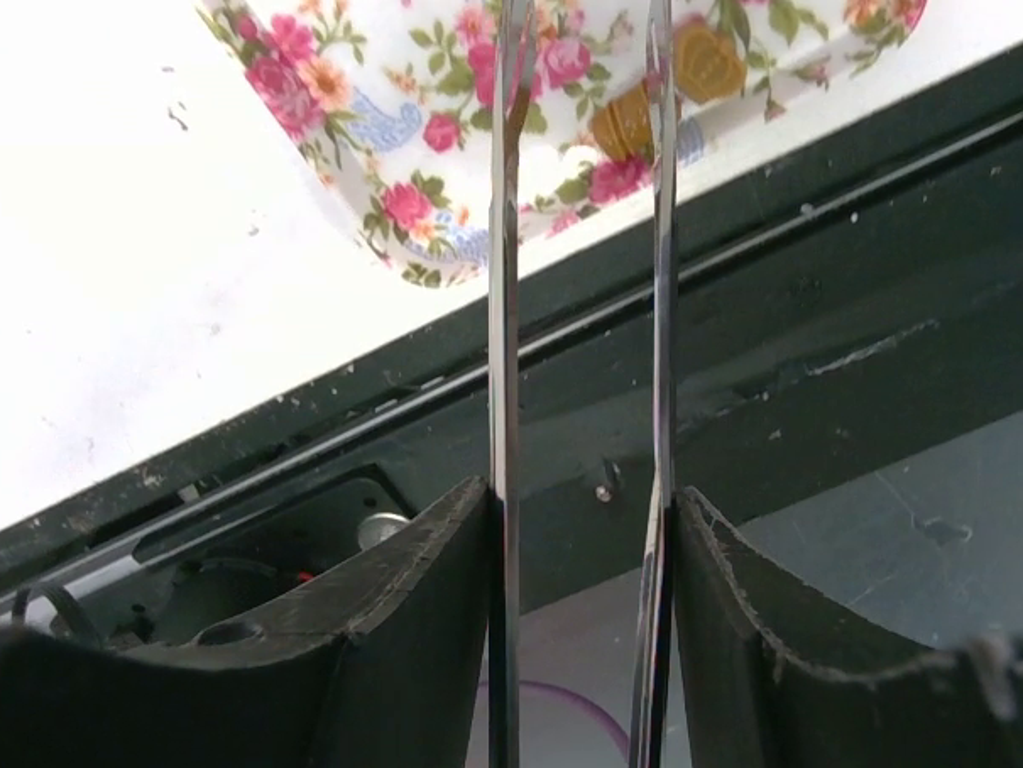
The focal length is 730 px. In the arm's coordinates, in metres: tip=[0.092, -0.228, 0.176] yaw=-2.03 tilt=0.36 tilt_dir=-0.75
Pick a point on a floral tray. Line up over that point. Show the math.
Floral tray: pixel (369, 68)
Going straight down, the gripper lands at: (555, 244)
Offset right in the image ≈ -0.062 m
Offset up in the image ≈ 0.064 m
Image right, in the arm's axes = (cos(yaw), sin(yaw)) = (cos(-2.03), sin(-2.03)) = (-0.443, -0.896)
Image up, in the arm's axes = (-sin(yaw), cos(yaw)) = (0.896, -0.443)
Move = offset right × image right + offset up × image up = -0.062 × (-0.443, -0.896) + 0.064 × (0.896, -0.443) = (0.085, 0.027) m
Target = tip + move = (0.092, -0.228) + (0.085, 0.027) = (0.177, -0.201) m
Length of the move = √(0.085² + 0.027²) = 0.089 m
Lined up before moving (within 0.02 m)? 0.089 ≥ 0.02, so no
